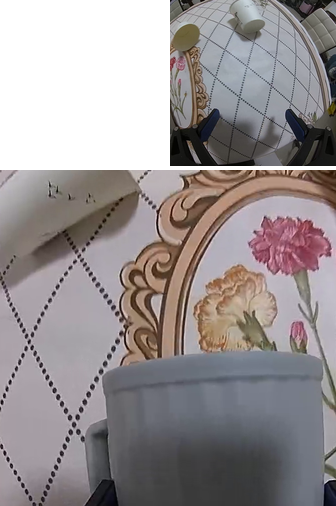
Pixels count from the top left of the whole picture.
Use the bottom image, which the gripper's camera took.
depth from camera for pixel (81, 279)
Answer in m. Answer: 0.19 m from the camera.
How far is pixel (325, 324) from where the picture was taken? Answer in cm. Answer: Roughly 15 cm from the viewpoint.
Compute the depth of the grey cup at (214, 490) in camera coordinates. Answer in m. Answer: 0.07 m or so.
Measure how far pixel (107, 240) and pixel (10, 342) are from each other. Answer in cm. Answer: ~9 cm
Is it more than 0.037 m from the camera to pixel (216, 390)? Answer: yes
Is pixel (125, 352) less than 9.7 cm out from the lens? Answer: no
